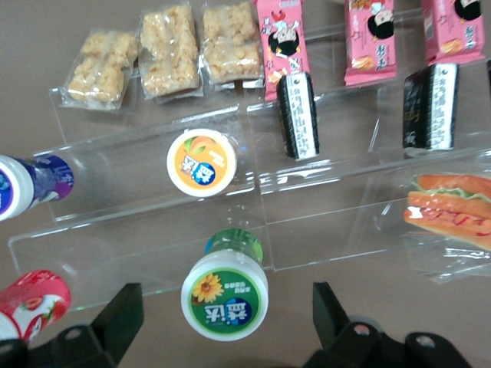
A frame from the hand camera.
gripper axis vs the orange bottle seen at column 202, row 162: inside 4.8 cm?
Answer:
nope
Measured only along the gripper's pointing direction, how far away from the fingertips is the orange bottle seen at column 202, row 162 in cm?
Answer:
about 8.9 cm
what in-plane offset gets the end effector aligned with the blue bottle seen at column 27, row 184 in the wrist cam view
In cm, please.
Answer:
17.8 cm to the left / 4.1 cm up
In the wrist camera's image, what's the vertical gap between the red bottle seen at column 31, row 302 and the gripper's pointing direction in cm?
Answer:
4.9 cm down
